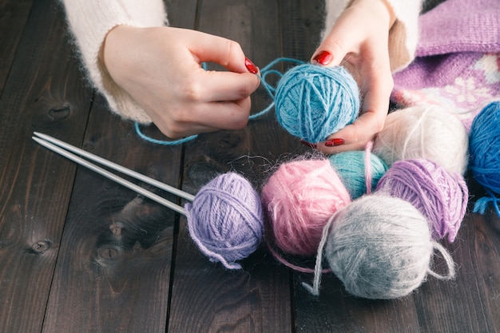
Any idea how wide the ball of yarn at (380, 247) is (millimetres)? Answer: 66 mm
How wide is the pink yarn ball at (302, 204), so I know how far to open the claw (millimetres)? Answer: 65 mm
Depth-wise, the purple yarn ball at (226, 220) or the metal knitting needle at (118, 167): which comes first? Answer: the purple yarn ball
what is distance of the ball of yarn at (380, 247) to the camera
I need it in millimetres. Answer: 448 mm
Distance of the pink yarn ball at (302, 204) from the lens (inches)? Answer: 18.8 in
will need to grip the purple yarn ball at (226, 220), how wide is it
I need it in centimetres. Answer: 5.0 cm
